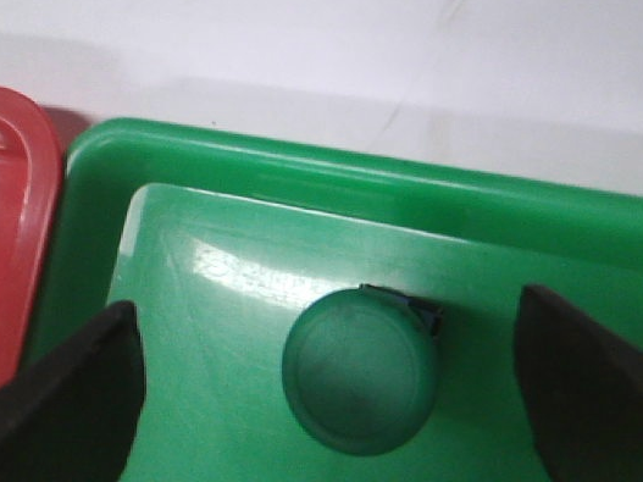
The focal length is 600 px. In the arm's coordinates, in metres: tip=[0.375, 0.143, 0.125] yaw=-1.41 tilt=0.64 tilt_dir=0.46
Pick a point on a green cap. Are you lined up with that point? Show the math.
Green cap: pixel (362, 370)
Going straight down, the gripper lands at: (364, 337)
Error right in the image ≈ -0.001 m
Error up in the image ≈ -0.007 m
Image right, in the arm's axes = (cos(yaw), sin(yaw)) = (cos(-1.41), sin(-1.41)) = (0.160, -0.987)
Image up, in the arm's axes = (-sin(yaw), cos(yaw)) = (0.987, 0.160)
Move = error right × image right + error up × image up = -0.001 × (0.160, -0.987) + (-0.007) × (0.987, 0.160) = (-0.007, 0.000) m
New position = tip + move = (0.375, 0.143) + (-0.007, 0.000) = (0.368, 0.143) m
Length of the move = √((-0.007)² + 0.000²) = 0.007 m
Lined up (within 0.02 m)? 0.007 < 0.02, so yes
